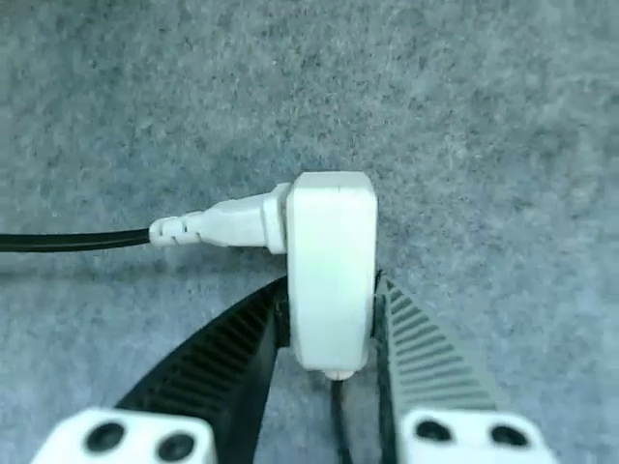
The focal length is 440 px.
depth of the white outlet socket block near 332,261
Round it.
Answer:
about 11 centimetres
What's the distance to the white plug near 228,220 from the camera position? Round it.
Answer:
about 13 centimetres
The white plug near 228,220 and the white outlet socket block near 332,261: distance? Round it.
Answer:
about 4 centimetres
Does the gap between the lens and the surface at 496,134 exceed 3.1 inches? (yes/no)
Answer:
yes
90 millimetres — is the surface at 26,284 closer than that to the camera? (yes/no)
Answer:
no
